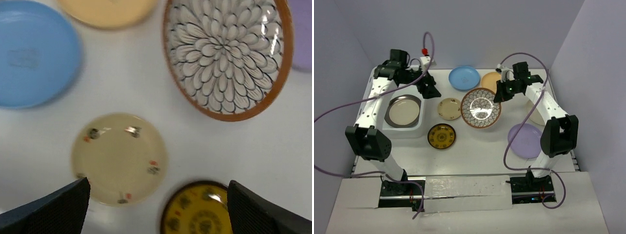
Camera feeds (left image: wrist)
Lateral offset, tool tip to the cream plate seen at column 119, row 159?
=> Left by 74 mm
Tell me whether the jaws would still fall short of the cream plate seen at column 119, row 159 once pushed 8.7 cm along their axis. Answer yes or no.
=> Yes
